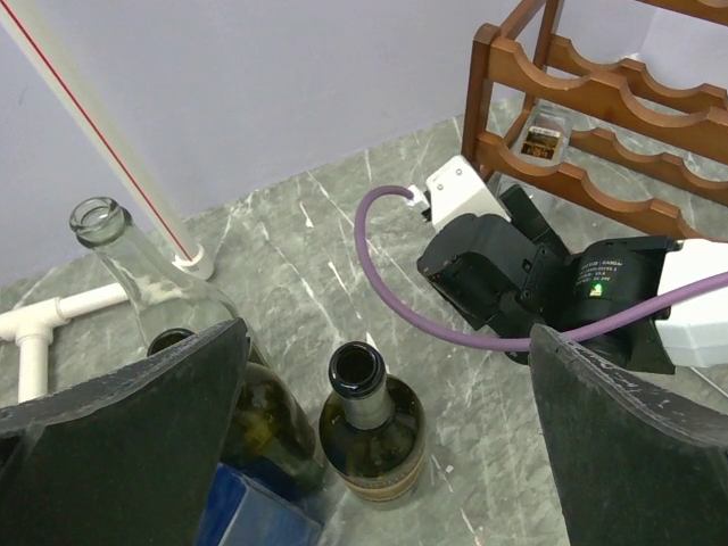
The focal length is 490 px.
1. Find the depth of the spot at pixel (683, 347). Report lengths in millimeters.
about 251 millimeters
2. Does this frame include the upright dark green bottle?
yes
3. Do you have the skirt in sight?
no
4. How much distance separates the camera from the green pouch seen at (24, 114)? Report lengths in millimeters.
green pouch not visible
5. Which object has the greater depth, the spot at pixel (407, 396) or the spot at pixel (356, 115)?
the spot at pixel (356, 115)
